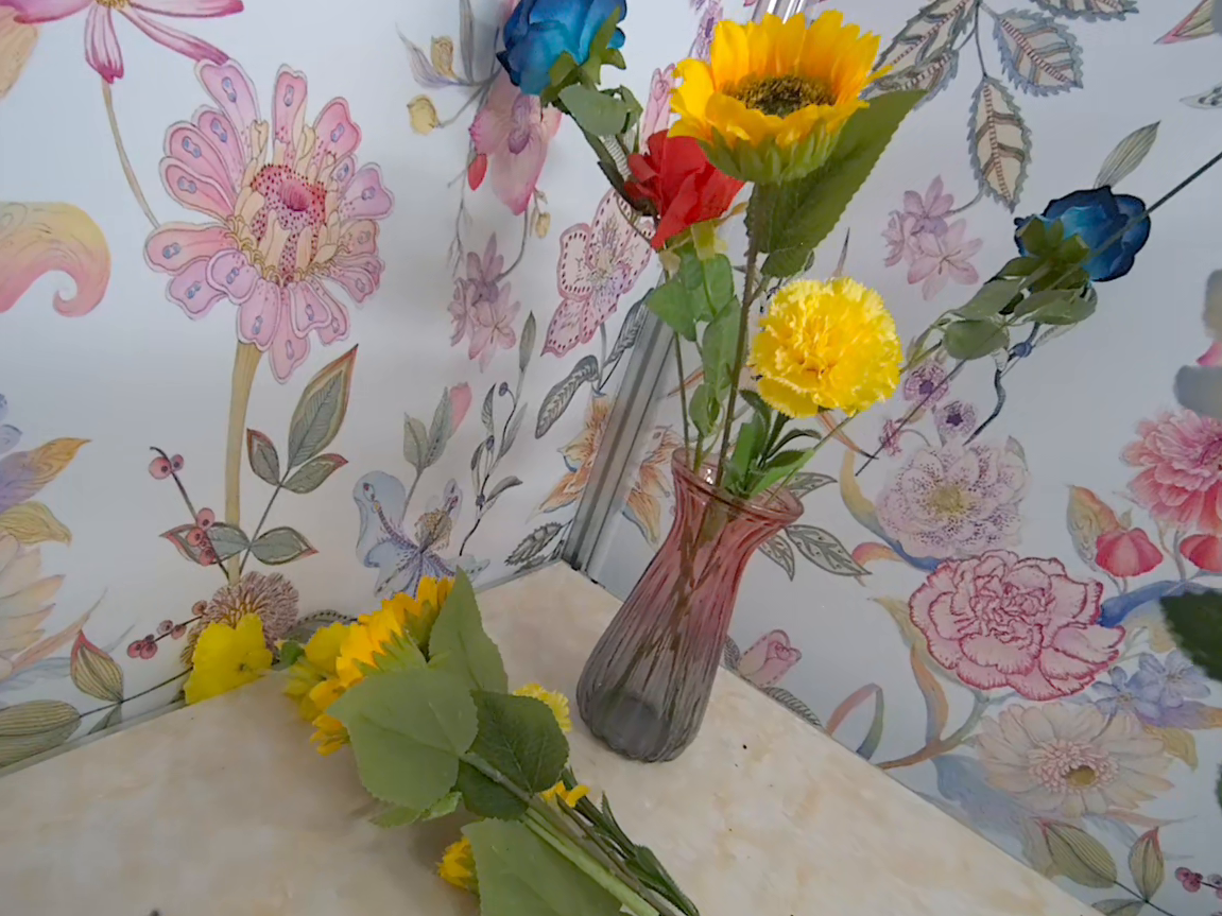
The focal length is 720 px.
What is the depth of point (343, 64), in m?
0.378
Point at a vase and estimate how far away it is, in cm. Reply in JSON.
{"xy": [648, 678], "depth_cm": 54.7}
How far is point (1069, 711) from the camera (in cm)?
65.1
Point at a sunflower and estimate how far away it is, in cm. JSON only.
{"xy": [768, 104], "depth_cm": 31.5}
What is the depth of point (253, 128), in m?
0.356
